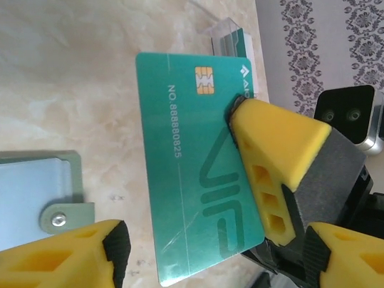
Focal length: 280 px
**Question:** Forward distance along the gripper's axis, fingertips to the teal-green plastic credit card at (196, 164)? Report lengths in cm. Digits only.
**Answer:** 2.3

